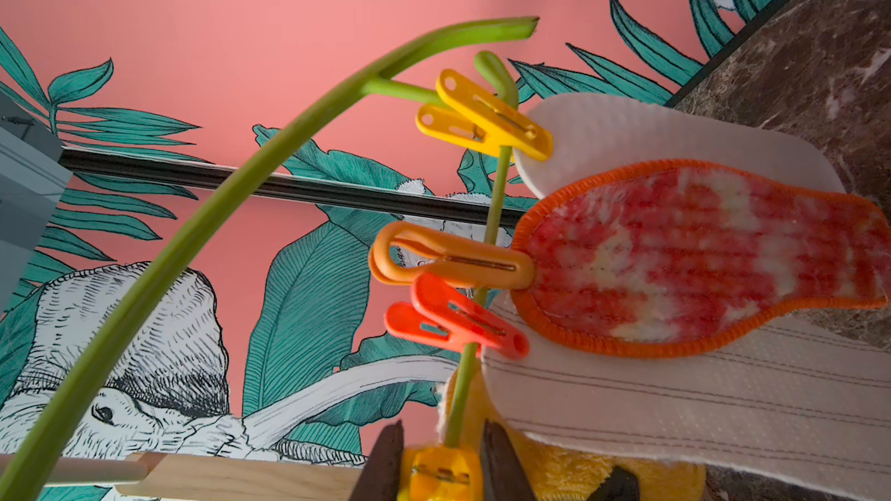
How far is it from the fingertips to the orange-edged insole at x=674, y=251 (centimetres)? Just the number.
12.1
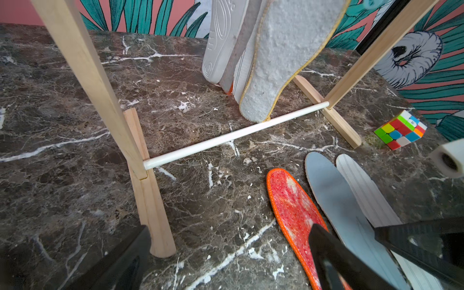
How far is it from the fingertips to the grey-blue insole at x=336, y=198 (centimetres)? Just the number.
27.2
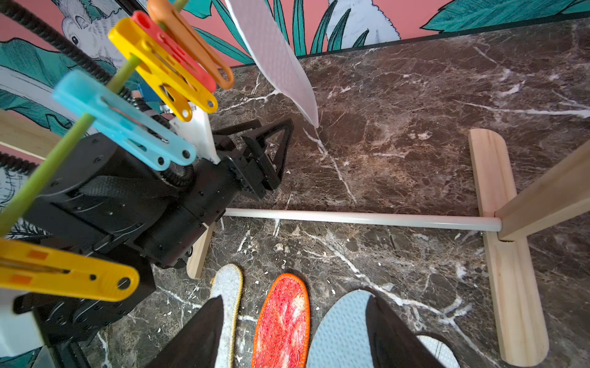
How far is it from the fingertips to the yellow clothes peg at x=175, y=85 (centimetres)? Just the number.
13.0
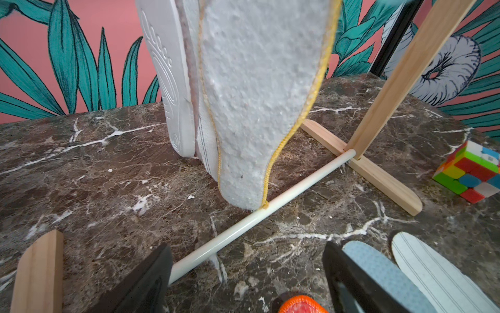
How far is it from the fingertips to the insole at x=454, y=294 (centimetres)? Just the number.
26.4
